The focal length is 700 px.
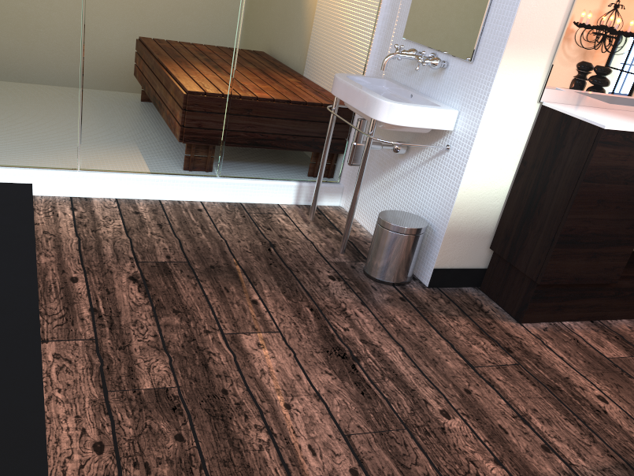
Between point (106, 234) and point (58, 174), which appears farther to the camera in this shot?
point (58, 174)

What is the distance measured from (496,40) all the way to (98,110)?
5.88ft

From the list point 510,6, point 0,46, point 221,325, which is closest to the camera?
point 221,325

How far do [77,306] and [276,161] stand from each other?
157 cm

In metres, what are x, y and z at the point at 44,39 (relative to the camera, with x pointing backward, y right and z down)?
(-3.07, -1.18, -0.86)

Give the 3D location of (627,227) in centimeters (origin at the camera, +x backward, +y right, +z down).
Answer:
(-280, 123, -4)

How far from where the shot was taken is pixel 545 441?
2.15m

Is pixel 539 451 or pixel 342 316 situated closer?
pixel 539 451

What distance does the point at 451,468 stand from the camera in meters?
1.96

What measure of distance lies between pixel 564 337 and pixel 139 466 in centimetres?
185

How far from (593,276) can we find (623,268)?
0.48ft

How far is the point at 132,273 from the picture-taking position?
2.73 metres

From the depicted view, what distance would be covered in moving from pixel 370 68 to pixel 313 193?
726mm

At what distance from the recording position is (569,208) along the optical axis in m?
2.65

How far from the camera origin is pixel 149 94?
332cm

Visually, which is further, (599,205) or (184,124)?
(184,124)

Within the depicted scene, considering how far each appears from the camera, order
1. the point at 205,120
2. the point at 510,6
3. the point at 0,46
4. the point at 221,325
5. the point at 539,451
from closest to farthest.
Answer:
the point at 539,451 → the point at 221,325 → the point at 510,6 → the point at 0,46 → the point at 205,120

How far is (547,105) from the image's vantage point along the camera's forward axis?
2.80 metres

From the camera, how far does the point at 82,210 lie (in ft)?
10.7

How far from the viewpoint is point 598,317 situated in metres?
3.06

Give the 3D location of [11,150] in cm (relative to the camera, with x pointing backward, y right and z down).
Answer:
(-321, -140, -40)

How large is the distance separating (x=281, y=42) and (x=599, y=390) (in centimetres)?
213

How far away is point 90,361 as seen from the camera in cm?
213
